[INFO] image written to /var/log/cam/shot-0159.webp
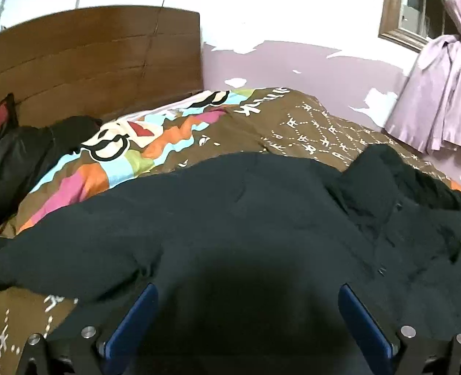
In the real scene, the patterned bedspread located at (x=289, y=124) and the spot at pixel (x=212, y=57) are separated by 79 centimetres, point to point.
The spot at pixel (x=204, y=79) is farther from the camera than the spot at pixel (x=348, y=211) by 93 centimetres.
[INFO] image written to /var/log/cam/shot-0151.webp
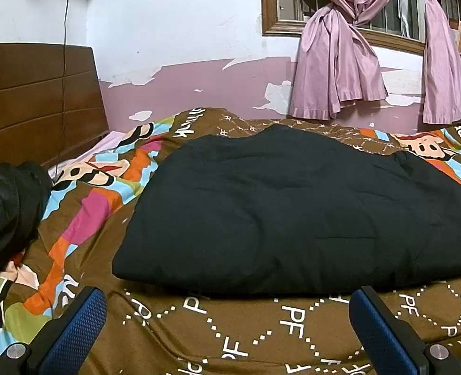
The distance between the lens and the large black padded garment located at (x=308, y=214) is 28 centimetres.
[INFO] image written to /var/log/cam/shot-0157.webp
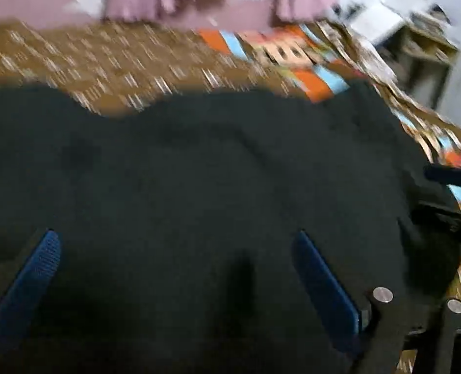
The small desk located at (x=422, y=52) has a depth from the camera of 134 centimetres.
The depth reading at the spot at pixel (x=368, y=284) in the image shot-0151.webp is 28 centimetres.
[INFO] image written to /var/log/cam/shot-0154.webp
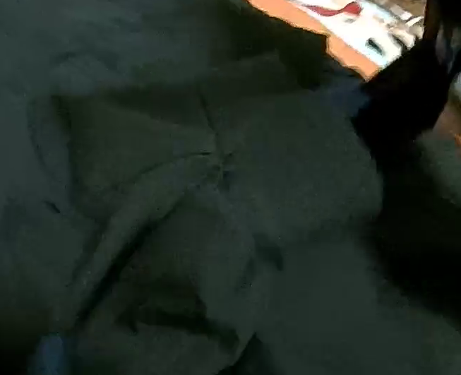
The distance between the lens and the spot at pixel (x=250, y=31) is 25 centimetres.
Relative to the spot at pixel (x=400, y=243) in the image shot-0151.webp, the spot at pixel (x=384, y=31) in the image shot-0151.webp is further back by 95 centimetres.
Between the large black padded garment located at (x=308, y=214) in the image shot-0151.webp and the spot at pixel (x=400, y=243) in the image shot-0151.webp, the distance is 11 centimetres.
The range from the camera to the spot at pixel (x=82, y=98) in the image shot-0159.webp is 63 centimetres.
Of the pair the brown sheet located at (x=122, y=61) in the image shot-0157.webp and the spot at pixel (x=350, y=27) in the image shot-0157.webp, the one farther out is the spot at pixel (x=350, y=27) in the image shot-0157.webp.
